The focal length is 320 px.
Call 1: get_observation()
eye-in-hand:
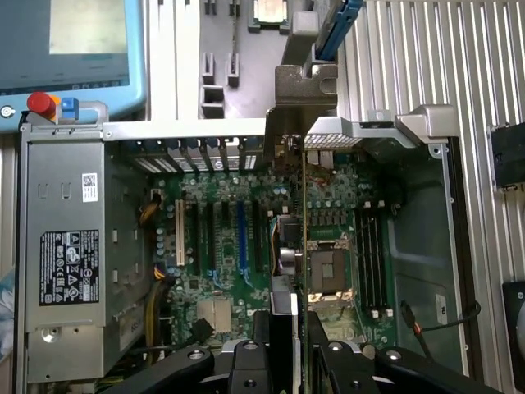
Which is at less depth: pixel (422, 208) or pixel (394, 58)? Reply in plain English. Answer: That would be pixel (422, 208).
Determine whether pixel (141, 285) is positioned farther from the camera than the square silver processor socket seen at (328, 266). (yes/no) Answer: no
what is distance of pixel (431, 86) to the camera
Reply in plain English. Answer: 50.7 cm.
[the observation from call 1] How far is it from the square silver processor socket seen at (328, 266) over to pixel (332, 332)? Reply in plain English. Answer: Best guess: 8.8 cm.
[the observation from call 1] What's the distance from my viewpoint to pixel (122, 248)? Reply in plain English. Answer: It's 32.9 cm away.
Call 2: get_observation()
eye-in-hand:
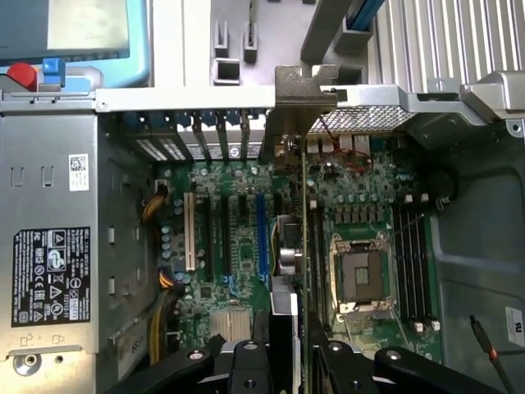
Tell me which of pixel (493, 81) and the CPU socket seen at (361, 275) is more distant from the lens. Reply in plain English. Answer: That would be the CPU socket seen at (361, 275).
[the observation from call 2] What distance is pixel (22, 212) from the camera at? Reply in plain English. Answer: It's 21.7 cm away.
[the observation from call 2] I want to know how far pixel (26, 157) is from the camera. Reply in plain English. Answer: Somewhere near 22.0 cm.
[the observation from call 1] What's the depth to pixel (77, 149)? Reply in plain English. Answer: Maybe 29.0 cm.
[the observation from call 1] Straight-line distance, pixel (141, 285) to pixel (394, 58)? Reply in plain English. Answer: Straight line: 49.8 cm.
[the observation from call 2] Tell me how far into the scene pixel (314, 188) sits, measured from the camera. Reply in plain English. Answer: Estimated at 38.5 cm.
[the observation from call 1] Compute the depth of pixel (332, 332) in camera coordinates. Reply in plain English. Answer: About 43.6 cm from the camera.
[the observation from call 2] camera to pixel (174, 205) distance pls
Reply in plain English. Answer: Its depth is about 36.7 cm.
